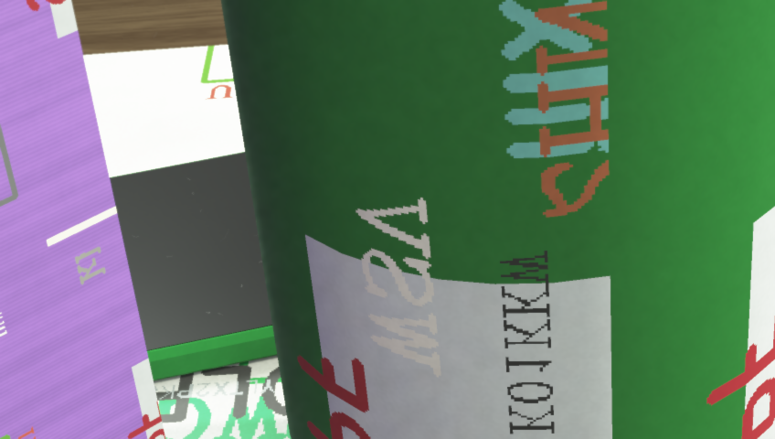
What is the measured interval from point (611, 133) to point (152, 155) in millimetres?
250

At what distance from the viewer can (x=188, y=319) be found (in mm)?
364

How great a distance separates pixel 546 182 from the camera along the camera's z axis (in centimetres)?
21.0

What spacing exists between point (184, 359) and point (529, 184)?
6.45 inches

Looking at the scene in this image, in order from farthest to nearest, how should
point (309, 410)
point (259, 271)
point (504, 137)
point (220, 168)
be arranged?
point (220, 168) → point (259, 271) → point (309, 410) → point (504, 137)

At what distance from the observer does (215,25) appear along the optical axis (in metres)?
1.95

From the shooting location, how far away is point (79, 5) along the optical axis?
6.646 feet

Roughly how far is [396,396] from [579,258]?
0.04 metres

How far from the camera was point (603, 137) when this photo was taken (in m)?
0.21

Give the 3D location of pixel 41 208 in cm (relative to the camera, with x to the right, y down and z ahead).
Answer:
(-4.0, -0.1, 19.2)

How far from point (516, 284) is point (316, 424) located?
0.05m

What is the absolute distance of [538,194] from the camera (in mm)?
211

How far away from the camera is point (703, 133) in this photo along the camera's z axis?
0.694ft

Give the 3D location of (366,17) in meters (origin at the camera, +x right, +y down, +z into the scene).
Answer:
(-0.003, -0.025, 0.203)

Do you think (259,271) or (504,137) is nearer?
(504,137)

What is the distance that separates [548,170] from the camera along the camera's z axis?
20.9cm

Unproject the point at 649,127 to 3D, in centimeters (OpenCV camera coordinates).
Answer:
(3.3, -1.2, 20.8)

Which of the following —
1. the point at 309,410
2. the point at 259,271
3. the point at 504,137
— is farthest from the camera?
the point at 259,271

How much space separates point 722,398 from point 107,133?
0.822ft

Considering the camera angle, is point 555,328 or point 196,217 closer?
point 555,328

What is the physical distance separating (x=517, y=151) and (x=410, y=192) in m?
0.02

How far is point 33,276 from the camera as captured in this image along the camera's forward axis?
0.20 metres

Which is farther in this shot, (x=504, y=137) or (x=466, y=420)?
(x=466, y=420)
